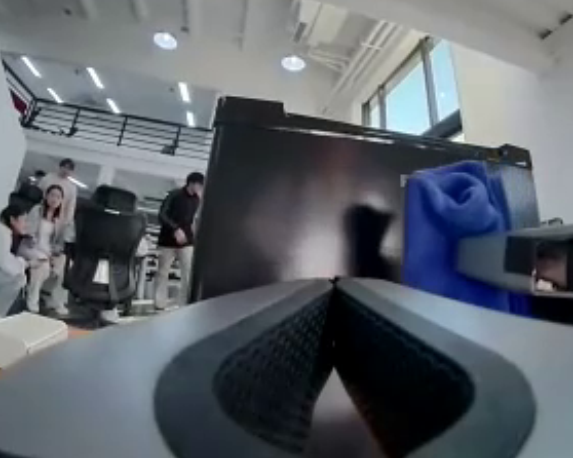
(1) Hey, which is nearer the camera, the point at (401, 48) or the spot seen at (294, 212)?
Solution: spot seen at (294, 212)
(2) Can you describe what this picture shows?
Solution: A gripper's grey and black jaws are in front of a large glossy black panel with a blue cloth against it, in a bright room with people and an office chair in the background.
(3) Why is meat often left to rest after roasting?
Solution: Resting lets the juices settle back through the meat, so it stays moist when cut.
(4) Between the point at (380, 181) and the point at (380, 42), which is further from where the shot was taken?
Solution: point at (380, 42)
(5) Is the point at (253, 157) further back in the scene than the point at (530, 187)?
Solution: no
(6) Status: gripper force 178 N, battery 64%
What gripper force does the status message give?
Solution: The gripper force is 178 N.
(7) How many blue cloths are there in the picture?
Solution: One blue cloth
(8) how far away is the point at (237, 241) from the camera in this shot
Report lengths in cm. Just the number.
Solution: 27
